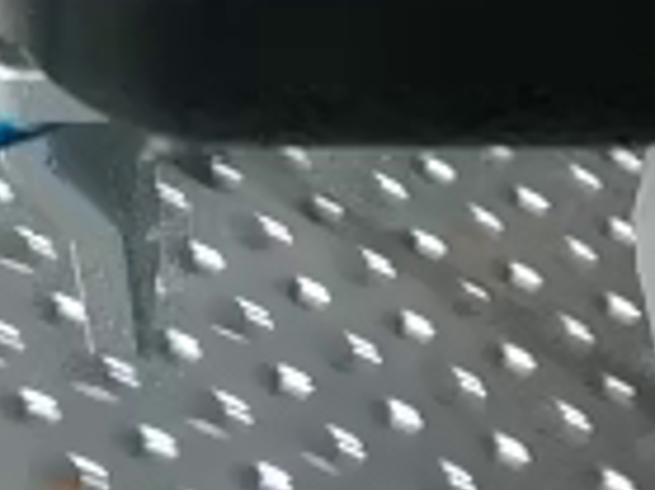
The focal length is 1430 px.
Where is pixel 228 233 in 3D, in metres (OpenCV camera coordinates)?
(-0.018, -0.002, 0.261)

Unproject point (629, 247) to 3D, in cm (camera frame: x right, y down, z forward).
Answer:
(6.0, 0.0, 28.6)

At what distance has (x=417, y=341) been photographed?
10.19 inches

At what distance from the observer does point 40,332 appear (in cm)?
23.8

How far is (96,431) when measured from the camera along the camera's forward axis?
23.0cm

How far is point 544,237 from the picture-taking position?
282mm

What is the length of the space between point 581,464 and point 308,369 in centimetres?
5.1

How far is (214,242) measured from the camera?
0.259m

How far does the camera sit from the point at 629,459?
0.256 metres

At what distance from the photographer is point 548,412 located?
0.260m

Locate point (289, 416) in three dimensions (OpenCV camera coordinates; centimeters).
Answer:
(-0.6, 2.9, 24.2)

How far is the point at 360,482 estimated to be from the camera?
238 millimetres

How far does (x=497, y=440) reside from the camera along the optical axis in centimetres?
25.1
